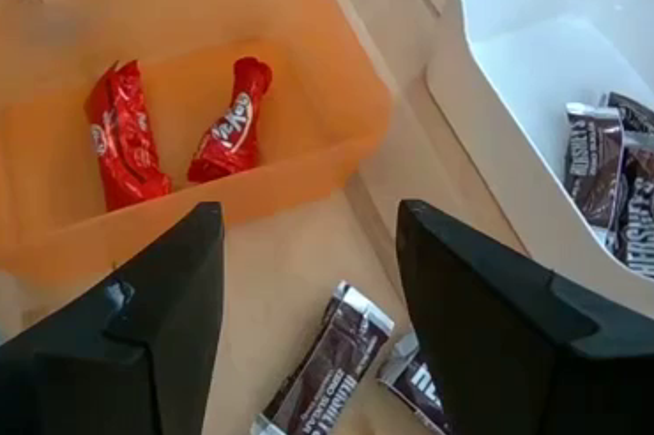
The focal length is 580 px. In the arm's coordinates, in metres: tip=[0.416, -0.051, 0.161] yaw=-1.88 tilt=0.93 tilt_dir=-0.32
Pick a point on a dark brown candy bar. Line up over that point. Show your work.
Dark brown candy bar: at (292, 428)
Going straight down, the gripper lands at: (294, 378)
Gap right in the picture: about -0.001 m
Gap up in the picture: about -0.018 m
Picture right, in the arm's axes = (cos(yaw), sin(yaw)) = (cos(-1.88), sin(-1.88)) = (-0.304, -0.953)
Picture up, in the arm's axes = (-sin(yaw), cos(yaw)) = (0.953, -0.304)
Move = gap right * picture right + gap up * picture up = -0.001 * (-0.304, -0.953) + (-0.018) * (0.953, -0.304) = (-0.017, 0.006) m
Goal = tip + move = (0.416, -0.051) + (-0.017, 0.006) = (0.399, -0.045) m
Distance to move = sqrt((-0.017)^2 + 0.006^2) = 0.018 m
Lined up before the move (within 0.02 m)? 0.018 < 0.02, so yes
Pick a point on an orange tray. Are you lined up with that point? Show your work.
Orange tray: at (190, 11)
Going straight down, the gripper lands at: (294, 378)
Gap right in the picture: about -0.054 m
Gap up in the picture: about 0.179 m
Picture right, in the arm's axes = (cos(yaw), sin(yaw)) = (cos(-1.88), sin(-1.88)) = (-0.304, -0.953)
Picture up, in the arm's axes = (-sin(yaw), cos(yaw)) = (0.953, -0.304)
Move = gap right * picture right + gap up * picture up = -0.054 * (-0.304, -0.953) + 0.179 * (0.953, -0.304) = (0.187, -0.003) m
Goal = tip + move = (0.416, -0.051) + (0.187, -0.003) = (0.603, -0.054) m
Distance to move = sqrt(0.187^2 + (-0.003)^2) = 0.187 m
Lined up (within 0.02 m)? 0.187 >= 0.02, so no
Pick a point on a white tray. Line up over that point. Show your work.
White tray: at (640, 22)
Going straight down, the gripper lands at: (294, 378)
Gap right in the picture: about 0.201 m
Gap up in the picture: about 0.187 m
Picture right, in the arm's axes = (cos(yaw), sin(yaw)) = (cos(-1.88), sin(-1.88)) = (-0.304, -0.953)
Picture up, in the arm's axes = (-sin(yaw), cos(yaw)) = (0.953, -0.304)
Move = gap right * picture right + gap up * picture up = 0.201 * (-0.304, -0.953) + 0.187 * (0.953, -0.304) = (0.117, -0.248) m
Goal = tip + move = (0.416, -0.051) + (0.117, -0.248) = (0.533, -0.299) m
Distance to move = sqrt(0.117^2 + (-0.248)^2) = 0.274 m
Lined up before the move (within 0.02 m)? 0.274 >= 0.02, so no
